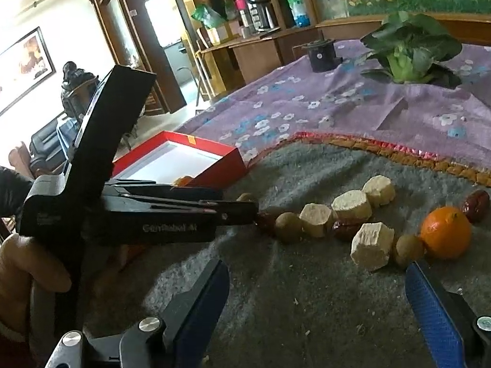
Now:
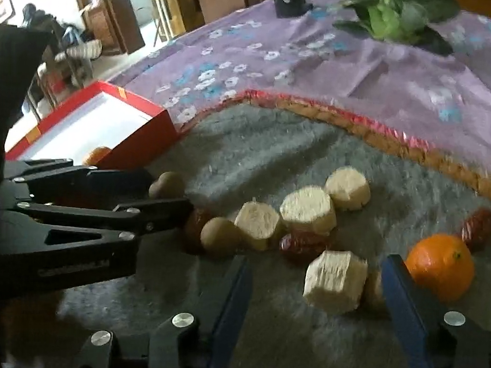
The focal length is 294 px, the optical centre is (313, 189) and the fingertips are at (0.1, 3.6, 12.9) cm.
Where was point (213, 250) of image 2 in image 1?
[283, 236]
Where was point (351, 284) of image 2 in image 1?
[382, 241]
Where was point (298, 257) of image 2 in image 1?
[346, 235]
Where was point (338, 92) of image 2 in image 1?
[369, 127]
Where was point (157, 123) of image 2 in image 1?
[228, 159]
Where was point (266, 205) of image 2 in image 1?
[321, 205]
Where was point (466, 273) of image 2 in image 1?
[463, 230]
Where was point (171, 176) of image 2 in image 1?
[247, 196]
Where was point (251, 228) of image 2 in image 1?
[311, 219]
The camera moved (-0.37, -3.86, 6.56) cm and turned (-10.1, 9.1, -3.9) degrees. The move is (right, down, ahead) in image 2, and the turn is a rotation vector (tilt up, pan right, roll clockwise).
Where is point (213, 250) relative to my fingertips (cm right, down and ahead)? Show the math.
Same point in image 1: (283, 236)
Lens distortion: small
Without the rotation = (283, 236) rotated by (10.1, -9.1, 3.9) degrees = (234, 181)
Shift in y = 181 − 250 = -69 px
Pixels from centre = 181 − 189 = -8 px
Depth = (focal length × move down − pixels from centre × move ahead) / shift = (294 × (-3.86) − (-8) × 6.56) / (-69) = (-1134.84 − (-52.48)) / (-69) = -1082.36 / (-69) = 15.7 cm
Right of the camera ≈ -5.6 cm
Down from the camera ≈ 3.5 cm
From the fingertips = (right, down, depth) − fingertips = (-5.6, 3.5, 15.7) − (0.1, 3.6, 12.9) = (-5.7, -0.1, 2.8) cm
If I closed now, would that point be between the fingertips? no
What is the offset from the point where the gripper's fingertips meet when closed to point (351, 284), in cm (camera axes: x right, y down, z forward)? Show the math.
Same point in image 1: (382, 241)
Lens distortion: small
Without the rotation = (382, 241) rotated by (10.1, -9.1, 3.9) degrees = (332, 191)
Shift in y = 191 − 284 = -93 px
Pixels from centre = 191 − 189 = 2 px
Depth = (focal length × move down − pixels from centre × move ahead) / shift = (294 × (-3.86) − 2 × 6.56) / (-93) = (-1134.84 − 13.12) / (-93) = -1147.96 / (-93) = 12.3 cm
Right of the camera ≈ 1.7 cm
Down from the camera ≈ 4.2 cm
From the fingertips = (right, down, depth) − fingertips = (1.7, 4.2, 12.3) − (0.1, 3.6, 12.9) = (1.6, 0.6, -0.6) cm
If I closed now, would that point be between the fingertips? yes
